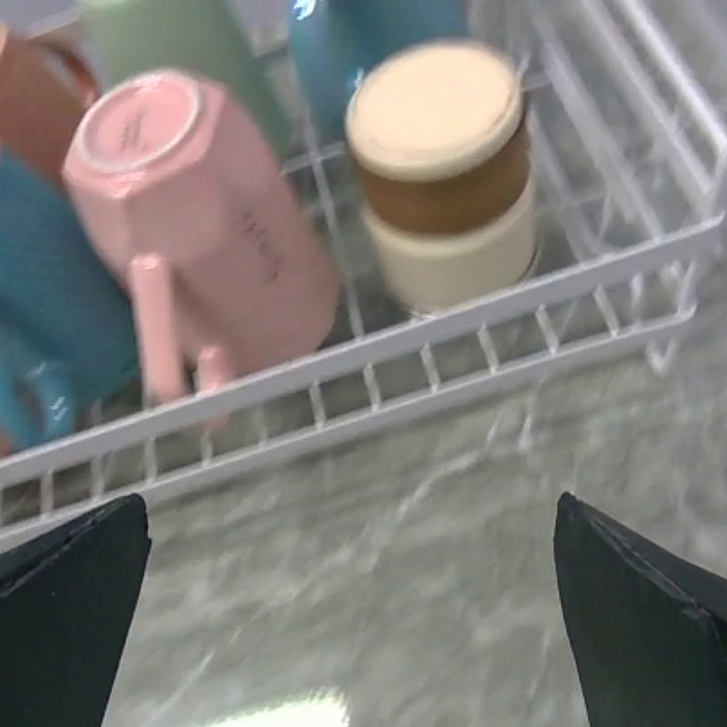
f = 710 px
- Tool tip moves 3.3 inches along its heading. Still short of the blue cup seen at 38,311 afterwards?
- Yes.
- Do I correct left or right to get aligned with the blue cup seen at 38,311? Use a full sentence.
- With the gripper as reference, the blue cup seen at 38,311 sits to the left.
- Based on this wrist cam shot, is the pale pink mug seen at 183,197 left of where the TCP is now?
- Yes.
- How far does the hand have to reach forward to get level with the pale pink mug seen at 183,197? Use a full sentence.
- Depth-wise, along the approach, the pale pink mug seen at 183,197 lies in front of the fingers by 13.0 centimetres.
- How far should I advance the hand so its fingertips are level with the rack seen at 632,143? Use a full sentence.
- Along the gripper's pointing direction, the rack seen at 632,143 lies ahead of the fingertips by 29.6 centimetres.
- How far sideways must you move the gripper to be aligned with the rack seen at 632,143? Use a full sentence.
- The arm's lateral step to align the jaws with the rack seen at 632,143 is 15.0 centimetres to the right.
